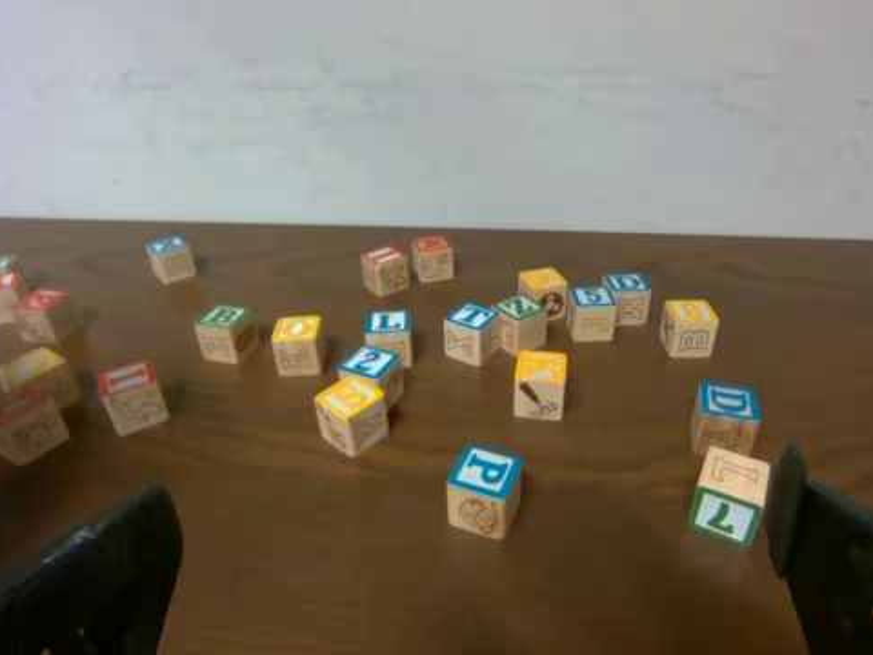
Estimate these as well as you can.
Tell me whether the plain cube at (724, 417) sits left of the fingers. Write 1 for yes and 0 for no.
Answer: 0
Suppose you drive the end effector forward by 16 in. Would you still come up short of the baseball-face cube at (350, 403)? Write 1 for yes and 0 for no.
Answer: 0
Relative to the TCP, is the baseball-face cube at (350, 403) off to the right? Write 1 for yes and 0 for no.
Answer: 0
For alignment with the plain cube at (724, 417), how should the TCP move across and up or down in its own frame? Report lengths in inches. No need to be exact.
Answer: 5 in to the right; 4 in down
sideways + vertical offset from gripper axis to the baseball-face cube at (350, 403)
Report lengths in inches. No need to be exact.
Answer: 3 in to the left; 4 in down
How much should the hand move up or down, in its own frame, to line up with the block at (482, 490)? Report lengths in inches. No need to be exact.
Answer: 4 in down
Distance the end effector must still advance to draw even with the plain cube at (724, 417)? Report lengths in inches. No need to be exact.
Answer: 8 in
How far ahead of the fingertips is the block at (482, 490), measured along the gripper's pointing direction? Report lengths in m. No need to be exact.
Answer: 0.15 m
